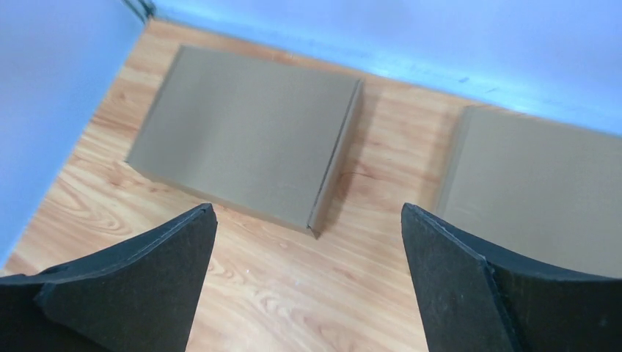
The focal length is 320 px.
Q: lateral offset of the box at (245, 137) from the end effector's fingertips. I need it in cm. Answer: The off-center distance of the box at (245, 137) from the gripper centerline is 7.2 cm left.
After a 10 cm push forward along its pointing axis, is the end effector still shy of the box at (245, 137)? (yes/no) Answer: yes
